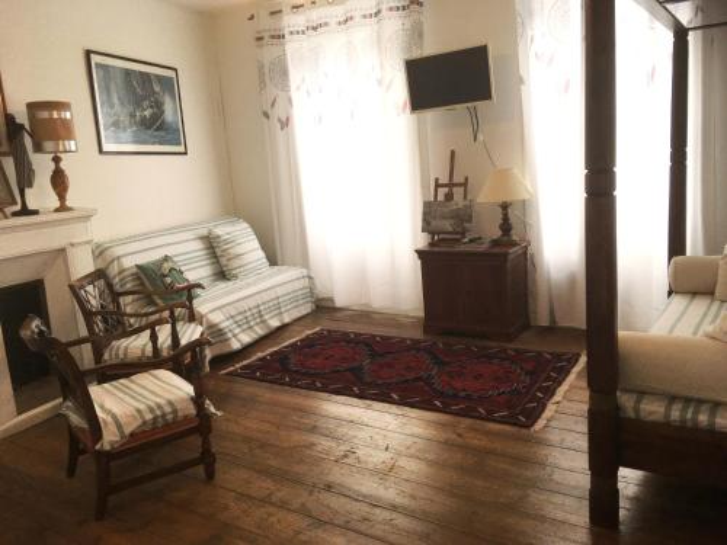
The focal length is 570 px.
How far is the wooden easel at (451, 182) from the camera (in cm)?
424.2
